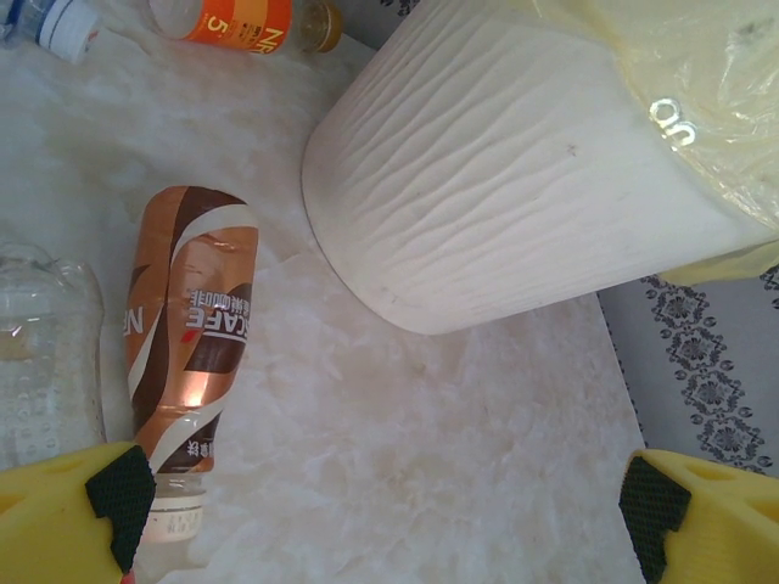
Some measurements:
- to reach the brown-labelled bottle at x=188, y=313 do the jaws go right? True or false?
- false
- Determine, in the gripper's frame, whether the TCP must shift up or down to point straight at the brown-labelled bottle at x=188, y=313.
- It's down in the gripper's frame.
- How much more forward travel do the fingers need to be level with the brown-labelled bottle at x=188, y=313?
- 4.9 in in the pointing direction.
